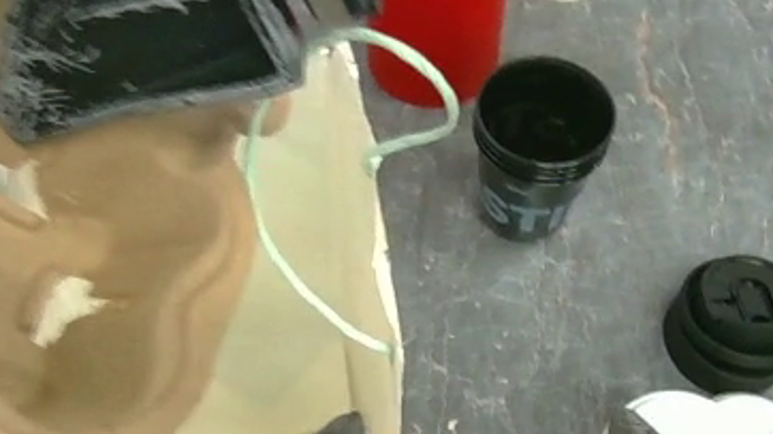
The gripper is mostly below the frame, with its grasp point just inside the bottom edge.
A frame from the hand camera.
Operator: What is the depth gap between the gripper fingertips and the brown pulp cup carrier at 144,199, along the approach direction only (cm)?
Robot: 8.5 centimeters.
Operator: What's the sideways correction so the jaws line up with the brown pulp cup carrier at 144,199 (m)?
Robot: Left 0.091 meters.
